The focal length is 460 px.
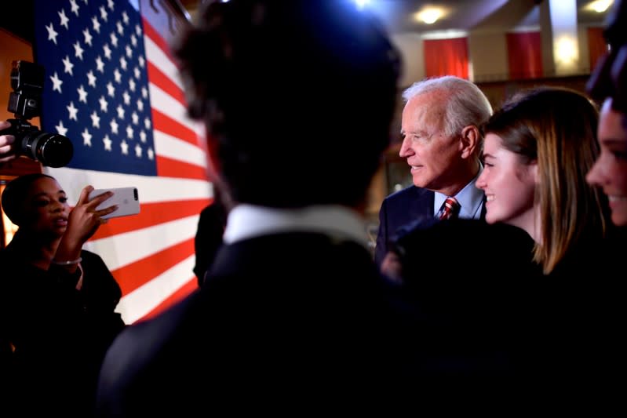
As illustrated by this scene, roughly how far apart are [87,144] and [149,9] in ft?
5.46

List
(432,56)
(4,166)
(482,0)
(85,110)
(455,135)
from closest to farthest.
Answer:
(4,166) < (455,135) < (85,110) < (482,0) < (432,56)

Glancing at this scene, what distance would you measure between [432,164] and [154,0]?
2.82m

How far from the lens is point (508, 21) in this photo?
33.6ft

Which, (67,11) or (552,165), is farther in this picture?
(67,11)

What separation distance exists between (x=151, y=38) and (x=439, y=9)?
7.47 meters

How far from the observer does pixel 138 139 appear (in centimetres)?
291

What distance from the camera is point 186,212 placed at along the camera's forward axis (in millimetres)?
4016

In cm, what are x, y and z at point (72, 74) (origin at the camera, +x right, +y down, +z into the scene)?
(-113, -63, 217)

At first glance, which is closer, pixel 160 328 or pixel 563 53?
pixel 160 328

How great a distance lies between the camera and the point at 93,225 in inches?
63.8

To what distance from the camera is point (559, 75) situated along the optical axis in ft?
30.1

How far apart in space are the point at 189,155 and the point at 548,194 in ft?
11.5

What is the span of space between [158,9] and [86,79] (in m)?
1.65

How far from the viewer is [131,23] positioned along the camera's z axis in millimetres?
2990

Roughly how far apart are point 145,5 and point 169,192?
53.6 inches

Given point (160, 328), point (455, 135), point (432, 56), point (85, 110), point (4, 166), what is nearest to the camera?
point (160, 328)

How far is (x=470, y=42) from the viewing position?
1080cm

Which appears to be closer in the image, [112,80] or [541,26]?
[112,80]

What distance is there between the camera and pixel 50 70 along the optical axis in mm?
1981

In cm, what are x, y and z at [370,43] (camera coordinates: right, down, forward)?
(6, -18, 50)

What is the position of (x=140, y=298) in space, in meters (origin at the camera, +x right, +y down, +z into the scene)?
(-1.06, 0.55, 2.85)

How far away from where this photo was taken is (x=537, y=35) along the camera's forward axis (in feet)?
34.9
